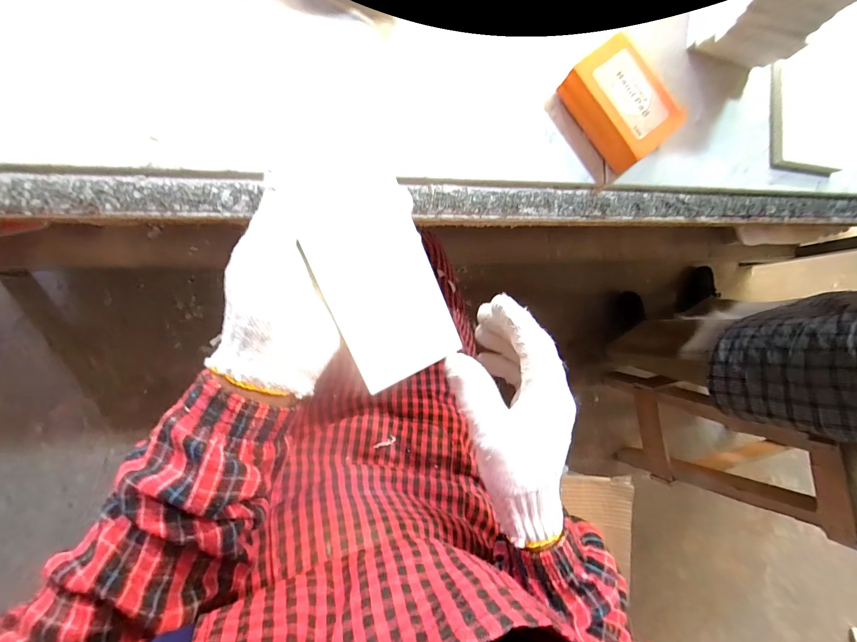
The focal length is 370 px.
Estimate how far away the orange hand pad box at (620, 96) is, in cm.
31.2
